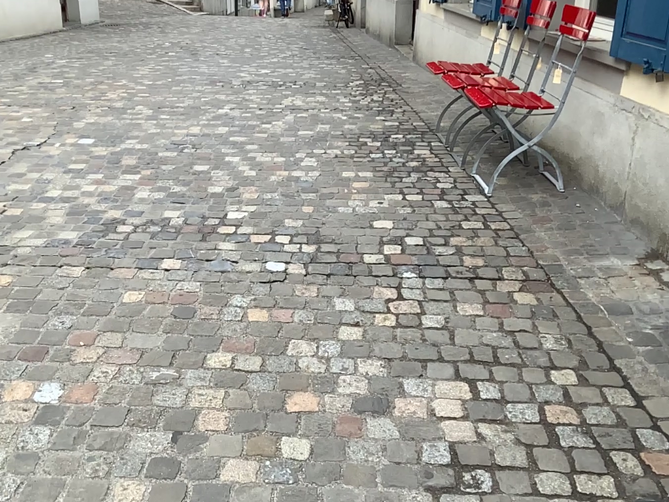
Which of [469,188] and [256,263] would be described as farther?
[469,188]

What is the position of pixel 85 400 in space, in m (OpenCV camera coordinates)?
(-0.74, 0.45, 2.32)

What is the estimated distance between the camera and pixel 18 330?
2679mm

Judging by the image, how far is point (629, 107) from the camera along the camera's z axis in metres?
3.57

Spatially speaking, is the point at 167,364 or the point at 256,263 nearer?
the point at 167,364

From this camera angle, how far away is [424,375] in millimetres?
2525

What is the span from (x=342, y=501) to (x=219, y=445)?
1.28 ft

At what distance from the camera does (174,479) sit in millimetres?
2030

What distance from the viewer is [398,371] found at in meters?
2.54

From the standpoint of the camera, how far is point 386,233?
143 inches

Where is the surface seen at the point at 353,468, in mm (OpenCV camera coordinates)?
(50, 574, 2103)

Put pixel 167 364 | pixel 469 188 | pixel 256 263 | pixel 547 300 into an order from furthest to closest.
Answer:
pixel 469 188
pixel 256 263
pixel 547 300
pixel 167 364

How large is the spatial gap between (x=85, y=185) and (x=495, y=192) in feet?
7.13

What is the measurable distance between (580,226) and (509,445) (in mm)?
1759

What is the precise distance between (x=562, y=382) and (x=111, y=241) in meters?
1.98

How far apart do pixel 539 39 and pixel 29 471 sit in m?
3.49

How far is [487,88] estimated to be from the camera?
13.6 ft

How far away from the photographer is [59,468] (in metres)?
2.04

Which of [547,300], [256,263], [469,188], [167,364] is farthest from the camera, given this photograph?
[469,188]

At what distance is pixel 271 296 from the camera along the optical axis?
2984 mm

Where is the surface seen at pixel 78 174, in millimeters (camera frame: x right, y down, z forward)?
(-1439, -432, 4367)

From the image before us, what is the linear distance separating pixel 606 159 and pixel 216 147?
2.34 m
